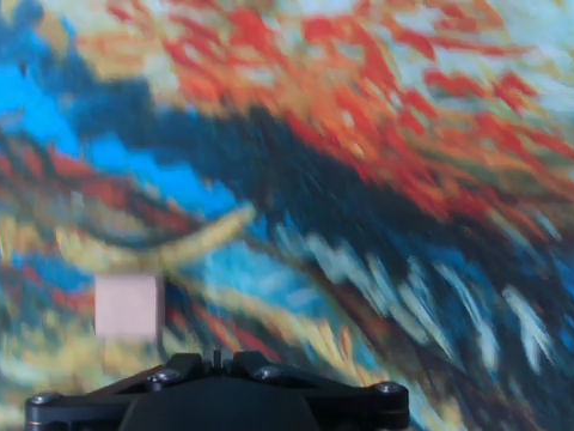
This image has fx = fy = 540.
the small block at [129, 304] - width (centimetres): 3.3
